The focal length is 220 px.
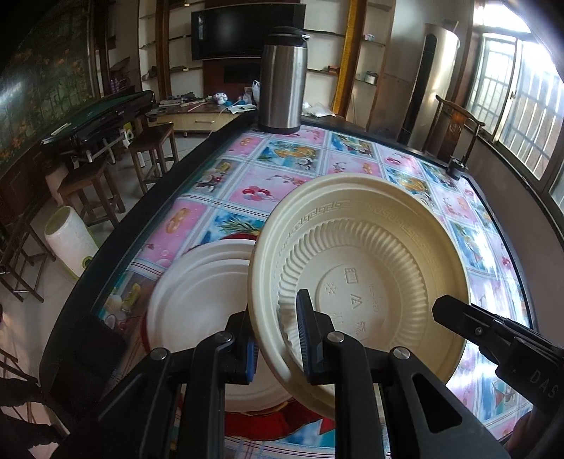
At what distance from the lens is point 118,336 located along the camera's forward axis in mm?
173

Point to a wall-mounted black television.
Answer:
(243, 30)

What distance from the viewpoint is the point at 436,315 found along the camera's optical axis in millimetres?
106

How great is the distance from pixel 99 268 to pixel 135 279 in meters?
0.075

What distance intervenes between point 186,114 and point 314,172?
2237mm

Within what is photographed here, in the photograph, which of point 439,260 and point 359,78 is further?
point 359,78

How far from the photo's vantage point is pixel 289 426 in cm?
12.2

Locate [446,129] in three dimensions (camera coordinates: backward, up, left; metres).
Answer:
(-1.162, 0.859, -1.302)

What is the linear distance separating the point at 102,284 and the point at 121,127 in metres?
1.948

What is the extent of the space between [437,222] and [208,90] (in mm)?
2842

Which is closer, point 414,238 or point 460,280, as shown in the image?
point 460,280

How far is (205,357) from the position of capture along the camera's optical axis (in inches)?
2.58

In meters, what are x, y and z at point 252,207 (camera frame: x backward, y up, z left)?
(-0.335, 0.050, 0.043)

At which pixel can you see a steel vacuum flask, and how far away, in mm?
[282,79], 444 mm

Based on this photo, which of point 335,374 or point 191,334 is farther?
point 191,334

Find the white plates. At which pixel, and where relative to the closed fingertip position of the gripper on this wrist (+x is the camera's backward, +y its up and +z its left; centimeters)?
(197, 293), offset (-4.7, -1.2, 7.2)

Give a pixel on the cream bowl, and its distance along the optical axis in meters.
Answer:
[359, 278], 0.144 meters

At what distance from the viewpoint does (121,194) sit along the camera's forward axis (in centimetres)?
146.2

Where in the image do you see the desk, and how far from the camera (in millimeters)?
(352, 165), 461 millimeters

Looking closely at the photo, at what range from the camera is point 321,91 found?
192.5cm

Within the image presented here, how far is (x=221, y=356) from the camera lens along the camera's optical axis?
0.070 m

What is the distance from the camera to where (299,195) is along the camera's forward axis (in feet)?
0.376
